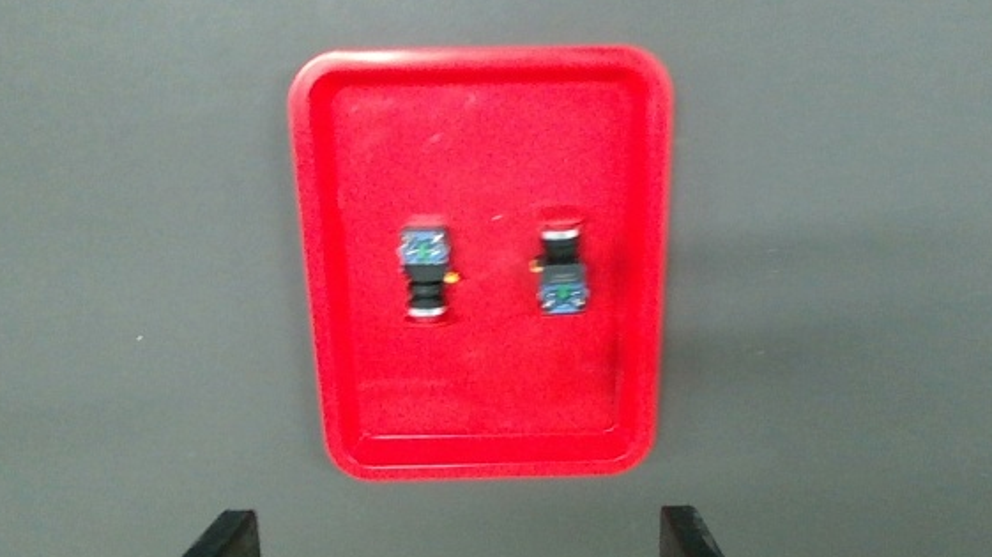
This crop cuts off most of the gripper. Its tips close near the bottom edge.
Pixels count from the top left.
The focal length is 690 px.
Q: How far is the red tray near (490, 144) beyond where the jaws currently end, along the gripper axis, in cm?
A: 36.0
